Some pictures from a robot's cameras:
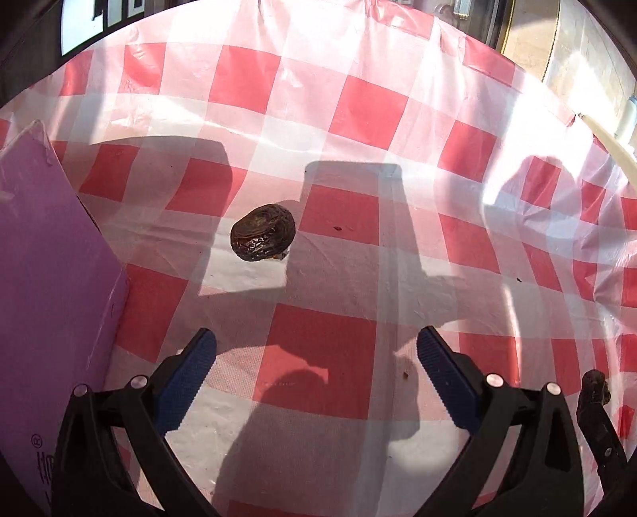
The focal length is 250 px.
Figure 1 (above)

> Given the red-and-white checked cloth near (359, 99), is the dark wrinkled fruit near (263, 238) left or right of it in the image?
Left
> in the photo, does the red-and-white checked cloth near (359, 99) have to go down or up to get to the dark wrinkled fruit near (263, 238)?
Down
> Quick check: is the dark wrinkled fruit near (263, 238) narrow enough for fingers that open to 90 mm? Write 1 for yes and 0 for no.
1
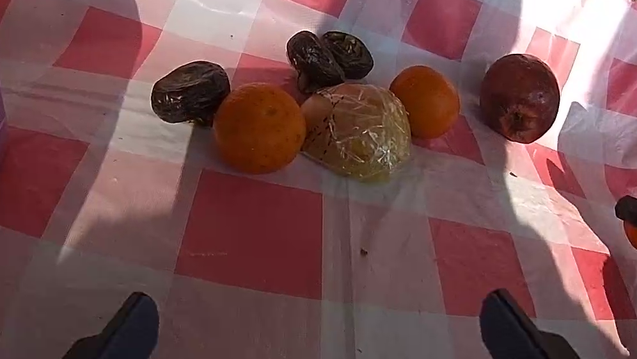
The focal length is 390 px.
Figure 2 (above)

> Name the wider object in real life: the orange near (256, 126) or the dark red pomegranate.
The dark red pomegranate
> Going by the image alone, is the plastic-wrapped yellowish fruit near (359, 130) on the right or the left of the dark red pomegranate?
Left
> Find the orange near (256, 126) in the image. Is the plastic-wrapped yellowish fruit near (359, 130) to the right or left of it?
Right
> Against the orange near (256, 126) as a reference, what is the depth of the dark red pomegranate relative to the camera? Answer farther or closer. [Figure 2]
Farther
